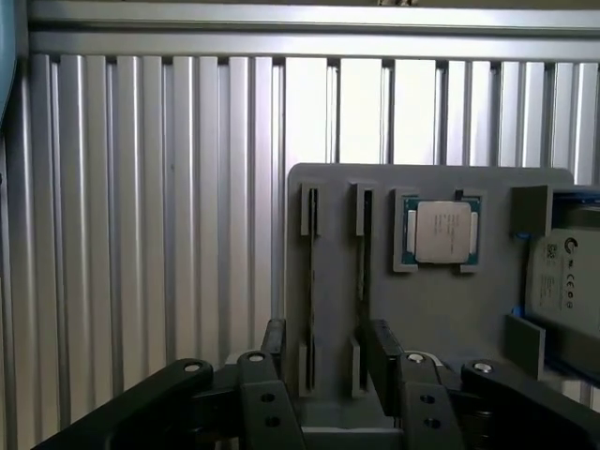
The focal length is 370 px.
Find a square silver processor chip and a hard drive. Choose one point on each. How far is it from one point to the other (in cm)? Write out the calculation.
Square silver processor chip: at (443, 232), depth: about 25.1 cm
Hard drive: at (566, 280), depth: about 22.4 cm
Offset across the image: about 7.2 cm
Depth offset = 25.1 - 22.4 = 2.7 cm
Straight-line distance = sqrt(offset across the image^2 + depth offset^2) = sqrt(7.2^2 + 2.7^2) = 7.7 cm
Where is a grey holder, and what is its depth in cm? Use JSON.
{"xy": [431, 309], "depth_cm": 26.8}
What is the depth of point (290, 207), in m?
0.268
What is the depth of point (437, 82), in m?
0.272
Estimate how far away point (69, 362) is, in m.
0.272
